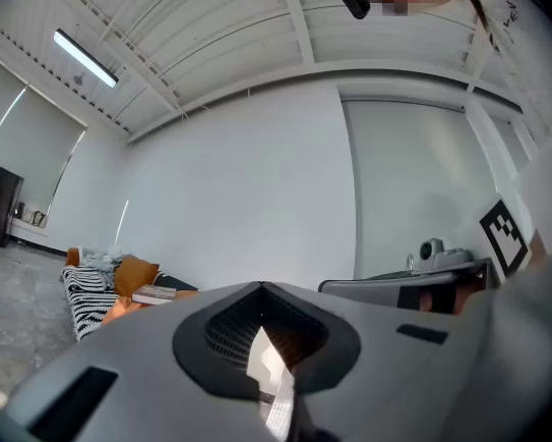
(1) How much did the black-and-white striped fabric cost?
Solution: The photo can't tell us.
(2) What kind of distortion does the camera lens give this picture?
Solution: The picture has a wide-angle, fisheye-like distortion that makes straight edges look curved.
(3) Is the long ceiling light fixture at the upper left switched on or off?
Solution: The ceiling light is switched on.
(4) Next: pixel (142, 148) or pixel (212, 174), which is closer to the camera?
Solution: pixel (212, 174)
